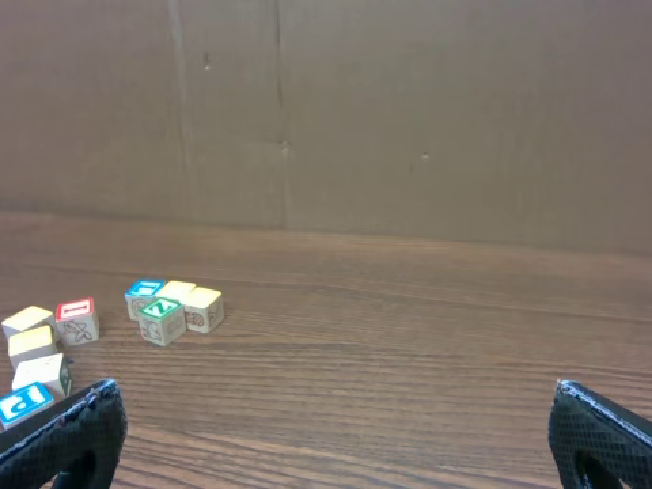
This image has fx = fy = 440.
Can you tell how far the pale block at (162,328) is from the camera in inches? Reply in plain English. Along the camera's viewing axis, the pale block at (162,328) is 15.7in out.
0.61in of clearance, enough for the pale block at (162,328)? no
